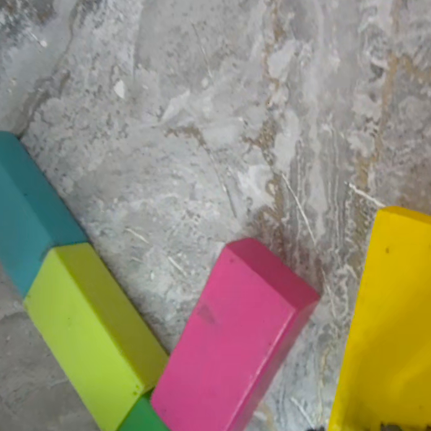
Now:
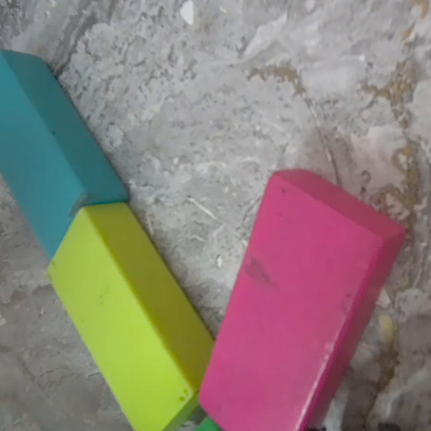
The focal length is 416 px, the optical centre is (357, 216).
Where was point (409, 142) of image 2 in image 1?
[274, 175]
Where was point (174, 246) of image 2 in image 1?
[118, 267]
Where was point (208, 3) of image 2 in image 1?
[135, 82]
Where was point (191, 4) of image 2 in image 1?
[121, 83]
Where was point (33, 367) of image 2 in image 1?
[1, 388]
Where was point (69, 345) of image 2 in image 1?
[33, 363]
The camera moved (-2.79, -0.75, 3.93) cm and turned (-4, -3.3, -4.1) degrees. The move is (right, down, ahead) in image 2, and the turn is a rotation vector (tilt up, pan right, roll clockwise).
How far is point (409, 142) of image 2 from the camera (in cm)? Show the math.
Same point in image 1: (274, 175)
Lens distortion: small, but non-square pixels can throw off triangulation
Estimated depth: about 8.9 cm
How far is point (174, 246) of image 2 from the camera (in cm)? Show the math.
Same point in image 1: (118, 267)
Lens distortion: small
Corrected for the turn = (118, 267) rotated by (4, 3.3, 4.1) degrees = (148, 221)
Disparity in x = 148 - 174 = -26 px
Pixels from centre = 148 - 357 = -209 px
Depth = (focal length * move right - pixels from centre * move ahead) / disparity = (416 * (-2.79) - (-209) * 3.93) / (-26) = (-1160.64 - (-821.37)) / (-26) = -339.27 / (-26) = 13.0 cm
